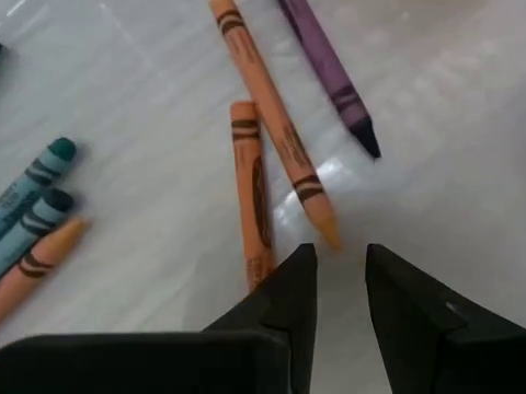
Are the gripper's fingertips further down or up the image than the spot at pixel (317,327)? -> Up.
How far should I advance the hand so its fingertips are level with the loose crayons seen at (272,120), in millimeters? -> About 16 millimeters.
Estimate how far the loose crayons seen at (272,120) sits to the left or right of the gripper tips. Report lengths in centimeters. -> 2.1 centimeters to the left.
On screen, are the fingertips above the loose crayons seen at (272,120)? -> No.
